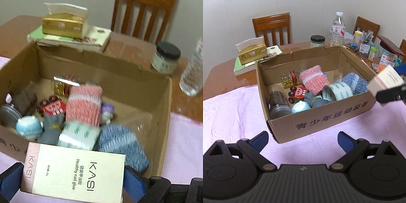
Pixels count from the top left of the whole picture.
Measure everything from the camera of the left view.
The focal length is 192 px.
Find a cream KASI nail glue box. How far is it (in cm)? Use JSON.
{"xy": [74, 175], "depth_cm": 12.1}
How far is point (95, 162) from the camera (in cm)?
12.5
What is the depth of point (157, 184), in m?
0.085
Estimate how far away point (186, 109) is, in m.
0.417
